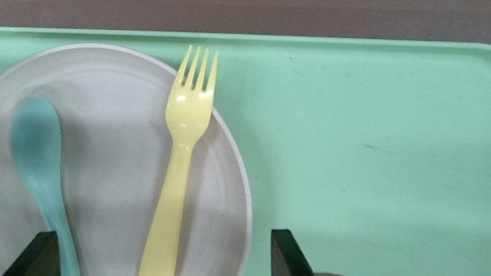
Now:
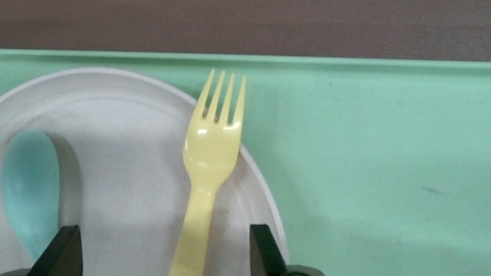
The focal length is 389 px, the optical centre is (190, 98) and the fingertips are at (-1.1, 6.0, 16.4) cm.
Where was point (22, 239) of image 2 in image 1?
[30, 190]
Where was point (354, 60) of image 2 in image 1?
[309, 39]
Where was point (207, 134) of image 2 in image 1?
[186, 100]
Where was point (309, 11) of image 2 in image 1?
out of view
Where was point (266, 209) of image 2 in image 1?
[234, 162]
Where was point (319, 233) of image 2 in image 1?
[279, 183]
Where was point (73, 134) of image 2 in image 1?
[72, 102]
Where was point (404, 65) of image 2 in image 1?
[350, 43]
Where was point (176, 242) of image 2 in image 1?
[159, 191]
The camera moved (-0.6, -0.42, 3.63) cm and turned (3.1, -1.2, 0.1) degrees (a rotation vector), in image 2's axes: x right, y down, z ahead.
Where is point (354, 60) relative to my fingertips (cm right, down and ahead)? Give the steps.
Match in image 1: (309, 39)
Lens distortion: small
Corrected for the turn = (309, 39) rotated by (-3.1, 1.2, -0.1) degrees = (317, 60)
Parallax in x = 317 - 354 = -37 px
Pixels from centre = 317 - 190 = 127 px
Depth = (focal length × move right - pixels from centre × move ahead) / parallax = (389 × (-0.6) - 127 × 3.63) / (-37) = (-233.4 - 461.01) / (-37) = -694.41 / (-37) = 18.8 cm
Right of the camera = (x - centre x) × depth / focal length = (354 - 190) × 18.8 / 389 = 7.9 cm
Down from the camera = (y - centre y) × depth / focal length = (60 - 98) × 18.8 / 389 = -1.8 cm
From the fingertips = (right, down, depth) - fingertips = (7.9, -1.8, 18.8) - (-1.1, 6.0, 16.4) = (9.0, -7.8, 2.4) cm
Between the fingers? no
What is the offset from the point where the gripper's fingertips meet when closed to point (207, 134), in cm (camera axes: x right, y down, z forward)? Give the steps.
Match in image 1: (186, 100)
Lens distortion: small
Corrected for the turn = (186, 100) rotated by (-3.1, 1.2, -0.1) degrees = (194, 121)
Parallax in x = 194 - 207 = -13 px
Pixels from centre = 194 - 190 = 4 px
Depth = (focal length × move right - pixels from centre × move ahead) / parallax = (389 × (-0.6) - 4 × 3.63) / (-13) = (-233.4 - 14.52) / (-13) = -247.92 / (-13) = 19.1 cm
Right of the camera = (x - centre x) × depth / focal length = (207 - 190) × 19.1 / 389 = 0.8 cm
Down from the camera = (y - centre y) × depth / focal length = (134 - 98) × 19.1 / 389 = 1.8 cm
From the fingertips = (right, down, depth) - fingertips = (0.8, 1.8, 19.1) - (-1.1, 6.0, 16.4) = (1.9, -4.2, 2.7) cm
Between the fingers? no
